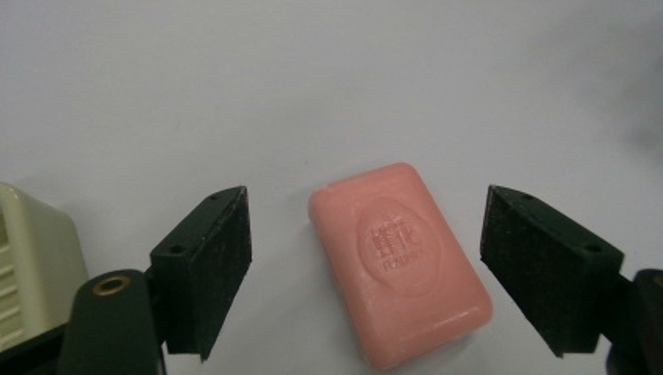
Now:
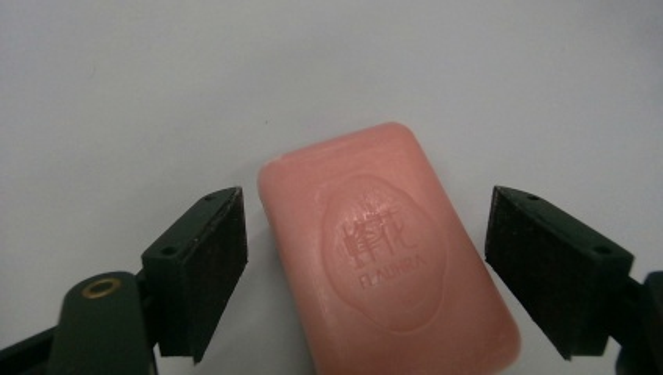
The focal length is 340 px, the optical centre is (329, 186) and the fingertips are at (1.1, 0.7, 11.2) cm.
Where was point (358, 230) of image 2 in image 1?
[381, 233]
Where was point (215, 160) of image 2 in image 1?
[273, 188]
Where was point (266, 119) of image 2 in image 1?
[305, 160]
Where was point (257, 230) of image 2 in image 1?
[305, 239]
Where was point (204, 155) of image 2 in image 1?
[265, 184]
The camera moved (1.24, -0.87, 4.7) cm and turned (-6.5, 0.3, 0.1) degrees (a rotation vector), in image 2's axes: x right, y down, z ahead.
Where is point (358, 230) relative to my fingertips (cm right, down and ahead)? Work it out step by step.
In image 1: (381, 233)
Lens distortion: small
Without the rotation = (381, 233) rotated by (6.5, -0.3, -0.1) degrees = (379, 194)
Parallax in y = 194 - 230 = -36 px
Pixels from centre = 194 - 186 = 8 px
Depth = (focal length * move down - pixels from centre * move ahead) / parallax = (340 * (-0.87) - 8 * 4.7) / (-36) = (-295.8 - 37.6) / (-36) = -333.4 / (-36) = 9.3 cm
Right of the camera = (x - centre x) * depth / focal length = (358 - 329) * 9.3 / 340 = 0.8 cm
Down from the camera = (y - centre y) * depth / focal length = (230 - 186) * 9.3 / 340 = 1.2 cm
Offset = (right, down, depth) - fingertips = (0.8, 1.2, 9.3) - (1.1, 0.7, 11.2) = (-0.3, 0.5, -1.9) cm
If I closed now, would that point be between the fingertips? yes
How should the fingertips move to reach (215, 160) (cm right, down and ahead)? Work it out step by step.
In image 1: (273, 188)
Lens distortion: small
Without the rotation = (273, 188) rotated by (6.5, -0.3, -0.1) degrees = (271, 149)
Parallax in x = 271 - 215 = 56 px
Pixels from centre = 271 - 329 = -58 px
Depth = (focal length * move right - pixels from centre * move ahead) / parallax = (340 * 1.24 - (-58) * 4.7) / 56 = (421.6 - (-272.6)) / 56 = 694.2 / 56 = 12.4 cm
Right of the camera = (x - centre x) * depth / focal length = (215 - 329) * 12.4 / 340 = -4.2 cm
Down from the camera = (y - centre y) * depth / focal length = (160 - 186) * 12.4 / 340 = -0.9 cm
Offset = (right, down, depth) - fingertips = (-4.2, -0.9, 12.4) - (1.1, 0.7, 11.2) = (-5.3, -1.6, 1.2) cm
If I closed now, would that point be between the fingertips? no
